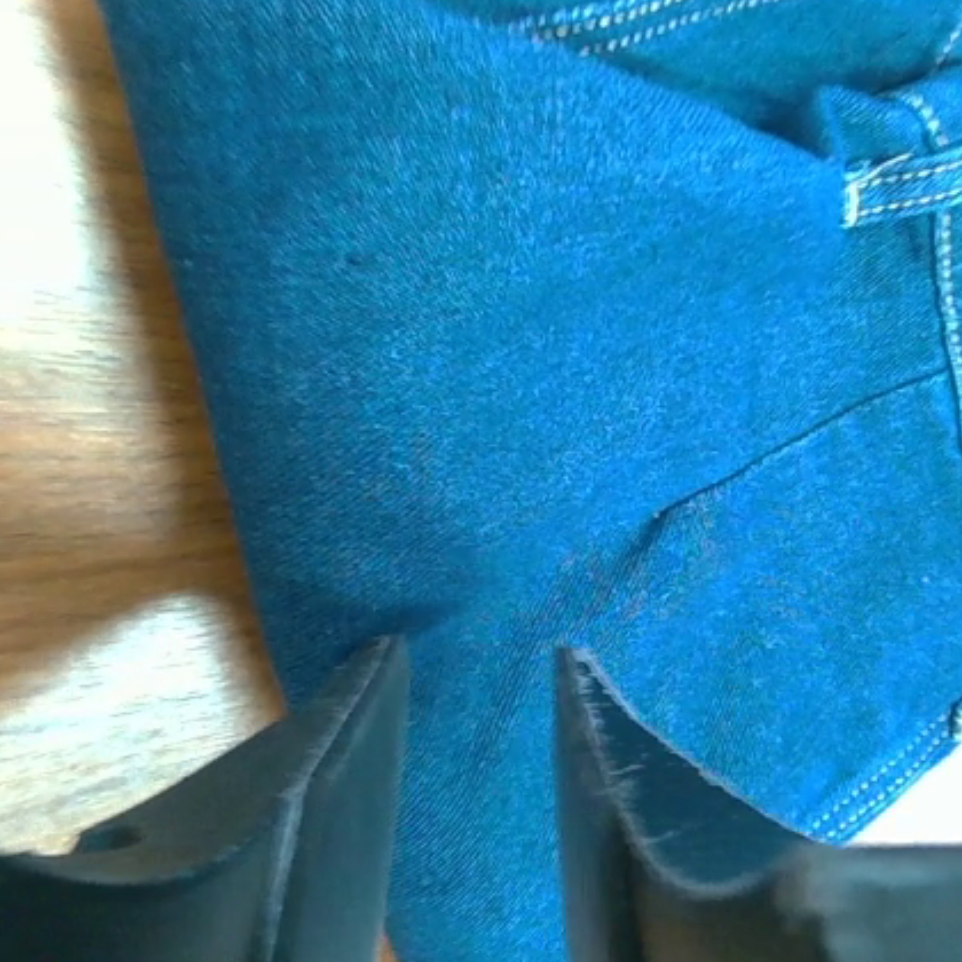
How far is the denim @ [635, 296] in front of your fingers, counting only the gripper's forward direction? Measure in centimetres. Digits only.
5.6

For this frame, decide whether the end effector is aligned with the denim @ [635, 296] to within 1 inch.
nope

